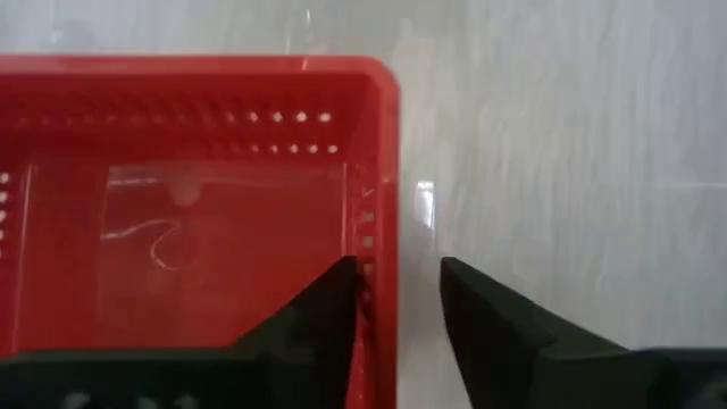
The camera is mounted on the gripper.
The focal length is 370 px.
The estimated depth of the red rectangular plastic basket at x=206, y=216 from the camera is six inches.
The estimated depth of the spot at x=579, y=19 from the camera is six inches.
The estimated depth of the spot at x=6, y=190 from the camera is five inches.
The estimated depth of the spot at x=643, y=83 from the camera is six inches.
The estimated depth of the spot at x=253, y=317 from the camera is six inches.
